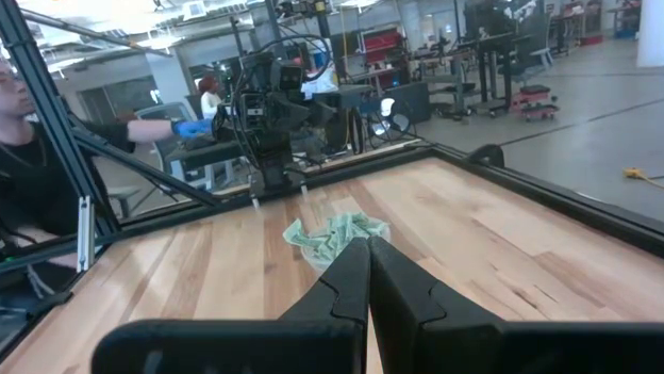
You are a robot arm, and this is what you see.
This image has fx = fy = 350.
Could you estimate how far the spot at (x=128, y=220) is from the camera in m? 0.76
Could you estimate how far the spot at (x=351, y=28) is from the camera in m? 4.06
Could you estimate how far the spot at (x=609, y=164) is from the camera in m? 2.53
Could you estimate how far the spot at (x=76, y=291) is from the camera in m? 0.54
